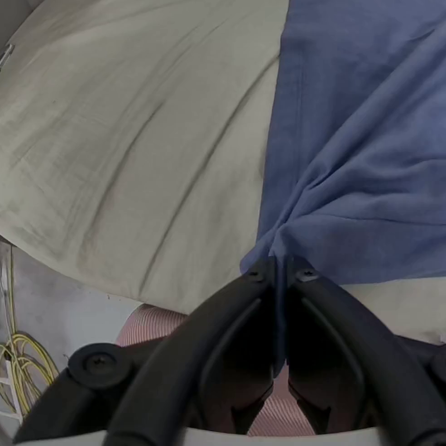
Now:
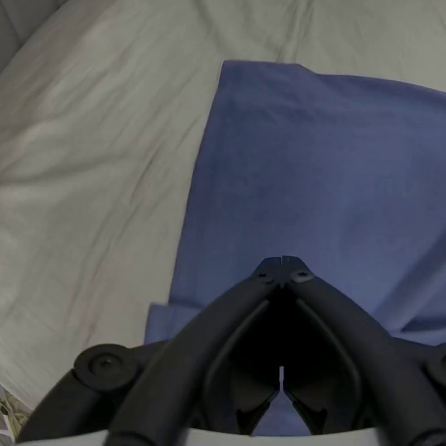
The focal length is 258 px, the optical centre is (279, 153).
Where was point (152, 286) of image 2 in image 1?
[241, 67]
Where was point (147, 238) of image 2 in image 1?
[238, 36]
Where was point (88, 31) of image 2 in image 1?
out of view
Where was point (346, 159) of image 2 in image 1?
[403, 9]
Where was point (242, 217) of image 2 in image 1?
[325, 26]
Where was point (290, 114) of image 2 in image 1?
out of view
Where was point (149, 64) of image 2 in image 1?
out of view
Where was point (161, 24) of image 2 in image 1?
out of view
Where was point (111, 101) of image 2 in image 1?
out of view
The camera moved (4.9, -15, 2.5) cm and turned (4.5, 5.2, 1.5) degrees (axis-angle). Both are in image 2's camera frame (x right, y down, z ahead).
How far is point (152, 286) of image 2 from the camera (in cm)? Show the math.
Same point in image 1: (241, 67)
Lens distortion: too large to triangulate
Depth by eye: about 16.3 cm
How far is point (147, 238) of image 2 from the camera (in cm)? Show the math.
Same point in image 1: (238, 36)
Lens distortion: too large to triangulate
Depth by eye: about 18.2 cm
